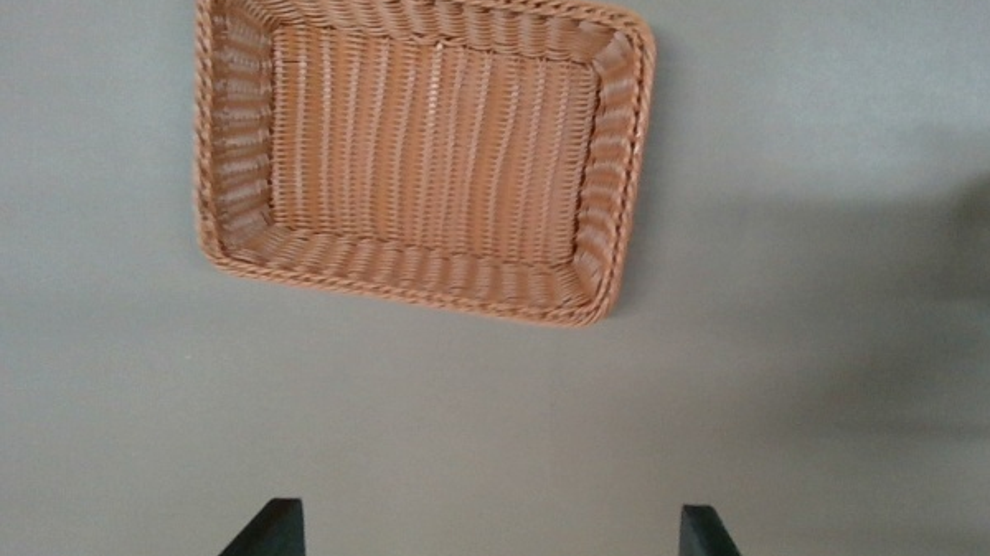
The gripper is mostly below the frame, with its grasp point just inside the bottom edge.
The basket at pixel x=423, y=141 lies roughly 44.1 cm from the fingertips.
